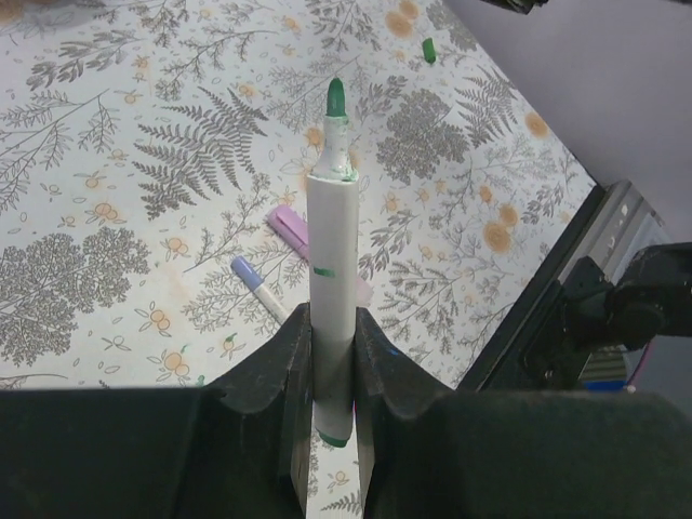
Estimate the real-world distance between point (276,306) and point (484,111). 40.0 centimetres or so.
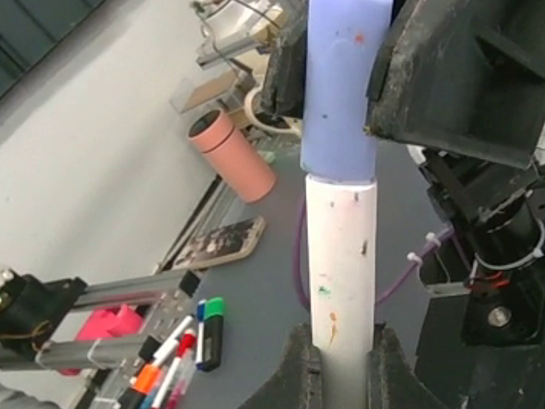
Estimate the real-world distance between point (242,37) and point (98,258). 139.3 centimetres or so.
